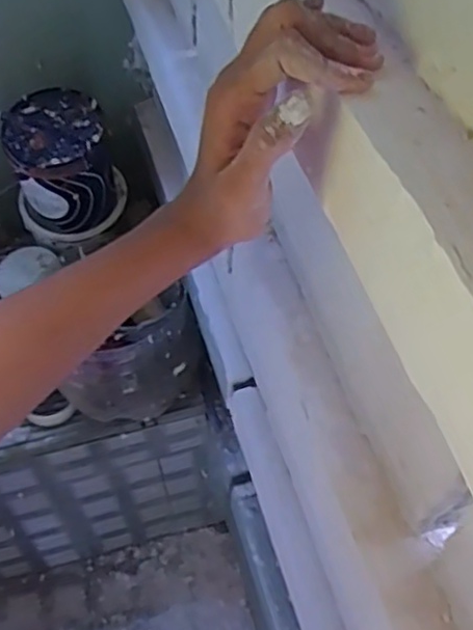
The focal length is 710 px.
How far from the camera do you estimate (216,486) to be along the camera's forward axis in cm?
144.7

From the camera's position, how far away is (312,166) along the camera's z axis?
0.403 meters

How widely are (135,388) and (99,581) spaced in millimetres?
690

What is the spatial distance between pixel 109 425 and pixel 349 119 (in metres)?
0.870

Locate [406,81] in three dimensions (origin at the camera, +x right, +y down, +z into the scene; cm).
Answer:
(8.2, -11.4, 35.2)

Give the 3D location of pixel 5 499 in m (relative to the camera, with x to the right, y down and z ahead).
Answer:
(-0.399, 0.320, 1.205)

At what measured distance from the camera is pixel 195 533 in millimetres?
1577

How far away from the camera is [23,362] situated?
1.340ft

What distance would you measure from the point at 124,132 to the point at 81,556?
900mm

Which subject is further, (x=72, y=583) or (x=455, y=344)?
(x=72, y=583)

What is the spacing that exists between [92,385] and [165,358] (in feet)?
0.376

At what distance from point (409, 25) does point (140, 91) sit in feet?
2.971

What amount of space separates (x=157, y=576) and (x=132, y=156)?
90.4 centimetres

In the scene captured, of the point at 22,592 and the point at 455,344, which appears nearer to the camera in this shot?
the point at 455,344

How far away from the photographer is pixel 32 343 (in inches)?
16.15

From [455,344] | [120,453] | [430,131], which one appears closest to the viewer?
[455,344]

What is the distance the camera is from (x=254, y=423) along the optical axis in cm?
88.7

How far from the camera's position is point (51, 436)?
113.5 cm

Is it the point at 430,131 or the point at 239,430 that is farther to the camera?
the point at 239,430

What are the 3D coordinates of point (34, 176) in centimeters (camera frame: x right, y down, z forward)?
(-29.1, -19.9, 100.8)

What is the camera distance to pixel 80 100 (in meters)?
1.016

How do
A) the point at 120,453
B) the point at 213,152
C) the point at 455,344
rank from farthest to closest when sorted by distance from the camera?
the point at 120,453 > the point at 213,152 > the point at 455,344

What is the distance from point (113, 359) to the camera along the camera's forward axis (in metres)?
0.994
